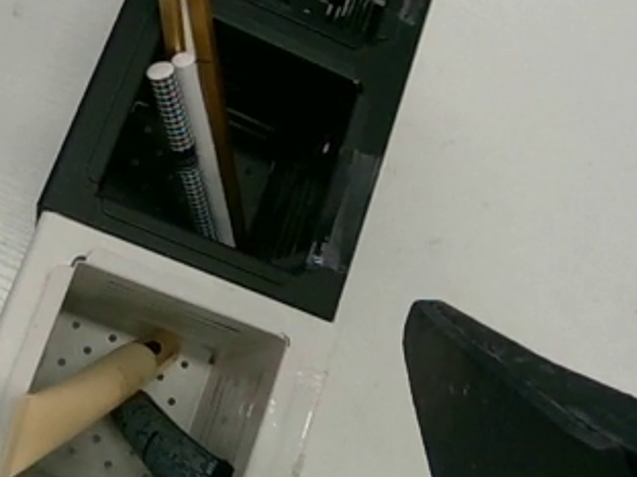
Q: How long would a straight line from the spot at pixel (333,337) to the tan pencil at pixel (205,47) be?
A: 4.3 inches
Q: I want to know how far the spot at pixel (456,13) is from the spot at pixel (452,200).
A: 4.4 inches
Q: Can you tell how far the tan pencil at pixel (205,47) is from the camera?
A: 10.9 inches
